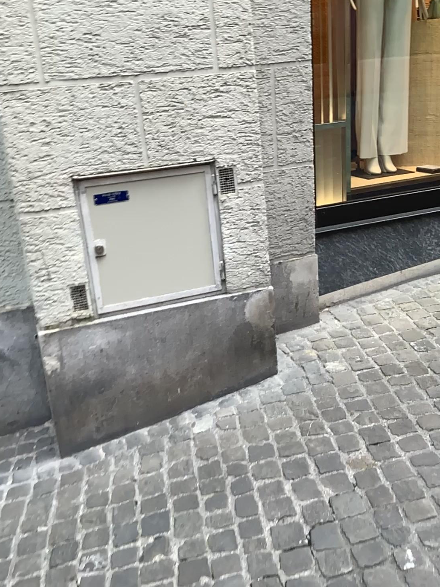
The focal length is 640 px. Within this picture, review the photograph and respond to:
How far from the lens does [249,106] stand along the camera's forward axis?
2.48 m

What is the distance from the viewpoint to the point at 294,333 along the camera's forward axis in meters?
3.09

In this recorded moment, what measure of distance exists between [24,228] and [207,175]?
2.36 ft

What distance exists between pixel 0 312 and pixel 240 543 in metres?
1.38

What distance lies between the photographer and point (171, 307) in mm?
2567

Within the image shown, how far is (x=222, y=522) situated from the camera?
6.76 feet

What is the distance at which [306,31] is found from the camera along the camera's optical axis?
9.12 ft

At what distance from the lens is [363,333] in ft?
9.91

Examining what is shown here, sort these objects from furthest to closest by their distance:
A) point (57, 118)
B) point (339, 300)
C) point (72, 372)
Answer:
point (339, 300)
point (72, 372)
point (57, 118)

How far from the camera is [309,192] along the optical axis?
9.84ft

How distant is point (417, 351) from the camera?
280cm

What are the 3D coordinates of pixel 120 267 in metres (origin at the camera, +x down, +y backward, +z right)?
(-0.10, -2.48, -0.38)

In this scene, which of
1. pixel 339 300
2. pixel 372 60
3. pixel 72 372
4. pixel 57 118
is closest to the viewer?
pixel 57 118

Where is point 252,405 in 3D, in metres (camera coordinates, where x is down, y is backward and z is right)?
(0.46, -2.64, 0.13)

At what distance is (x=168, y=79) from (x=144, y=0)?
0.90 ft

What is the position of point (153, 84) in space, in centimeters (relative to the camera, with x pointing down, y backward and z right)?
(-76, -232, -24)

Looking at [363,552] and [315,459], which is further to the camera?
[315,459]

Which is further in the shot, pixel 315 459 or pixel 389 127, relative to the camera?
pixel 389 127

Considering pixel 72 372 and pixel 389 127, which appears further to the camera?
pixel 389 127

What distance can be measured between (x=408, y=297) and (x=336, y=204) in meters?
0.61

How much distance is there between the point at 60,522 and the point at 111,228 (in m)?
1.06

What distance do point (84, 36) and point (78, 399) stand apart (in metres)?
1.37

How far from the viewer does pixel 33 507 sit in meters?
2.31
